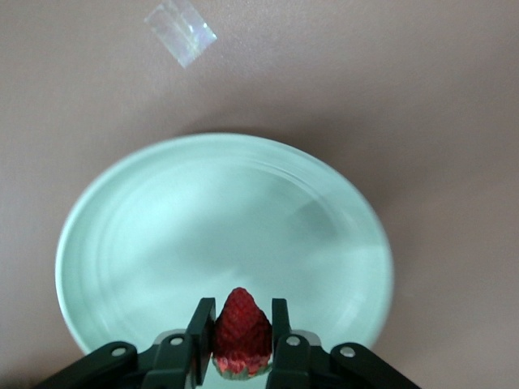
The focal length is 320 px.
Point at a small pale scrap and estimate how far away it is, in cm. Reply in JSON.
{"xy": [175, 22], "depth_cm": 16.0}
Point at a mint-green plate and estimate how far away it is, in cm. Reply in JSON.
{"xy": [199, 216], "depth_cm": 19.2}
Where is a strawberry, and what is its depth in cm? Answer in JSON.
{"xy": [242, 336], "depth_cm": 13.5}
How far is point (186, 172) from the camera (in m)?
0.181
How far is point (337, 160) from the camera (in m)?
0.188
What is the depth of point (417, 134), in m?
0.184
